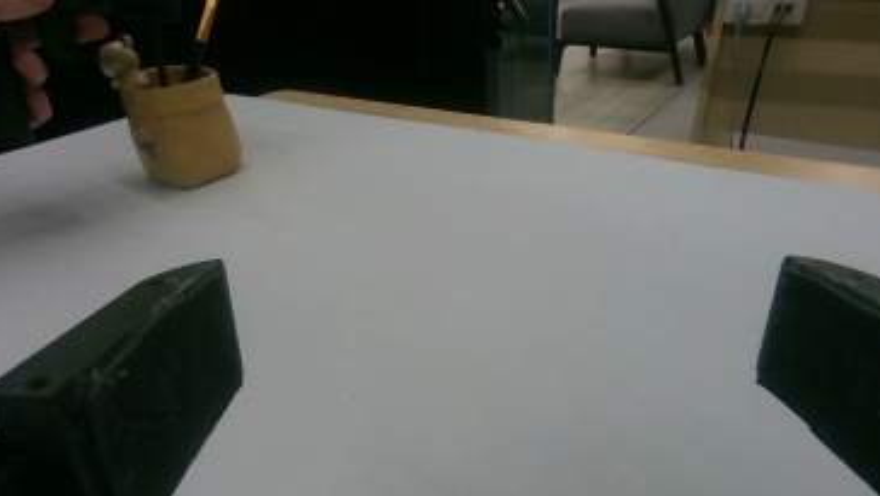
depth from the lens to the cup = 39.3 centimeters.
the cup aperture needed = 7.4 centimeters.
